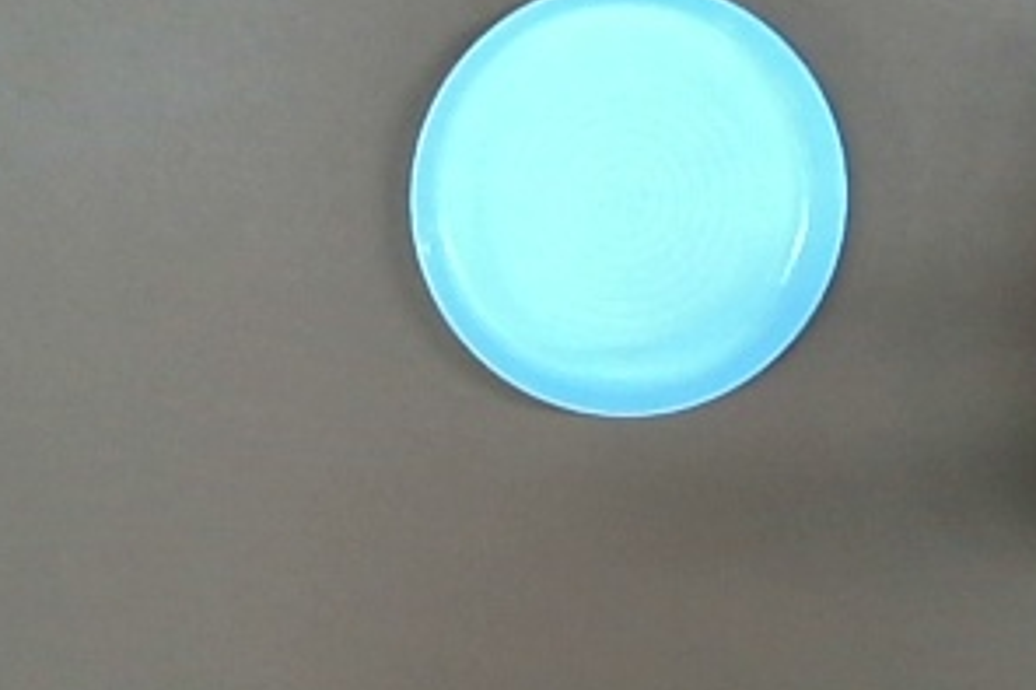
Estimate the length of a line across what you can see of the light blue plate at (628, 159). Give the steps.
True span ≈ 18.7 cm
Opposite edges: (411, 197), (845, 197)
Span in the image = 845 - 411 = 434 px
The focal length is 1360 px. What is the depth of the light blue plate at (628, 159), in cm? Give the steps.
Distance = focal length · true span / span in the image = 1360 · 18.7 / 434 = 58.6 cm
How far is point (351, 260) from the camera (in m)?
0.595
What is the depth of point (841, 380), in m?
0.610
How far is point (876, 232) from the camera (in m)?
0.601
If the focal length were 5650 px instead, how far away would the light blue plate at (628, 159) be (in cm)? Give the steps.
Distance = focal length · true span / span in the image = 5650 · 18.7 / 434 = 243.4 cm
